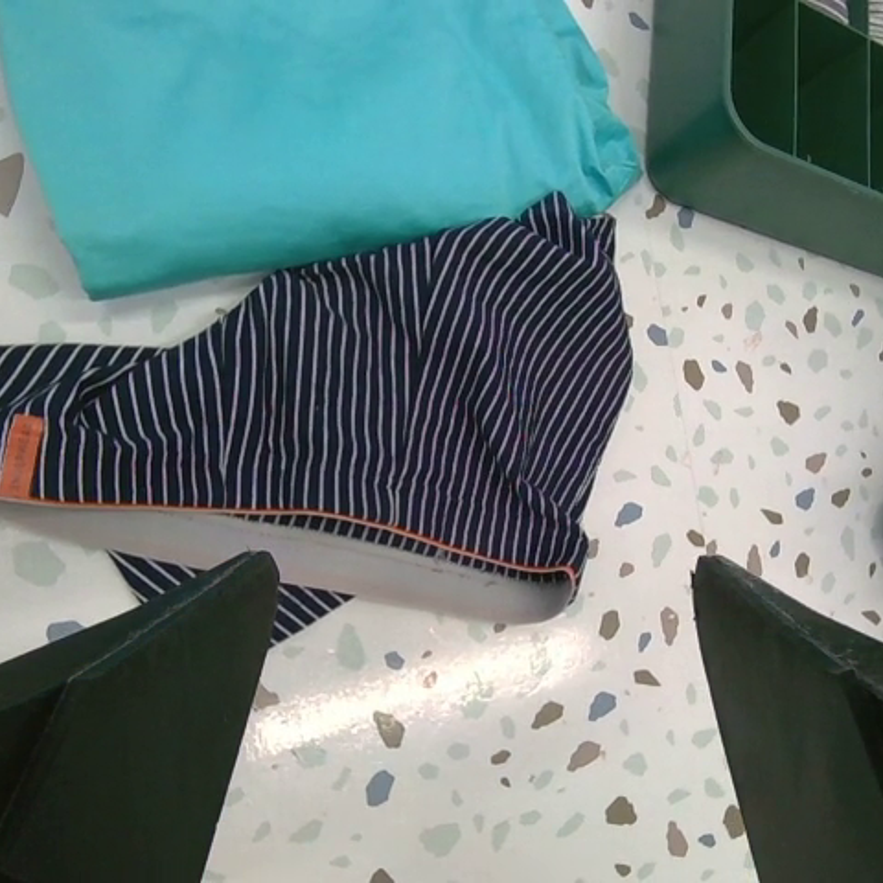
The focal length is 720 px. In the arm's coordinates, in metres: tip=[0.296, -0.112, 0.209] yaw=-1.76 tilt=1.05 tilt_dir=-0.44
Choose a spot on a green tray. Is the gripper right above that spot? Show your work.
Green tray: at (775, 92)
Spot straight below the gripper: (328, 562)
Error right in the picture ≈ 0.230 m
Error up in the picture ≈ 0.267 m
Picture right, in the arm's axes = (cos(yaw), sin(yaw)) = (cos(-1.76), sin(-1.76)) = (-0.188, -0.982)
Picture up, in the arm's axes = (-sin(yaw), cos(yaw)) = (0.982, -0.188)
Move = error right × picture right + error up × picture up = 0.230 × (-0.188, -0.982) + 0.267 × (0.982, -0.188) = (0.219, -0.276) m
New position = tip + move = (0.296, -0.112) + (0.219, -0.276) = (0.515, -0.388) m
Distance to move = √(0.219² + (-0.276)²) = 0.352 m
Lined up (within 0.02 m)? 0.352 ≥ 0.02, so no
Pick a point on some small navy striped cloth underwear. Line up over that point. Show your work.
Small navy striped cloth underwear: at (414, 396)
Spot straight below the gripper: (328, 562)
Error right in the picture ≈ 0.035 m
Error up in the picture ≈ 0.078 m
Picture right, in the arm's axes = (cos(yaw), sin(yaw)) = (cos(-1.76), sin(-1.76)) = (-0.188, -0.982)
Picture up, in the arm's axes = (-sin(yaw), cos(yaw)) = (0.982, -0.188)
Move = error right × picture right + error up × picture up = 0.035 × (-0.188, -0.982) + 0.078 × (0.982, -0.188) = (0.070, -0.049) m
New position = tip + move = (0.296, -0.112) + (0.070, -0.049) = (0.366, -0.161) m
Distance to move = √(0.070² + (-0.049)²) = 0.085 m
Lined up before moving (within 0.02 m)? 0.085 ≥ 0.02, so no
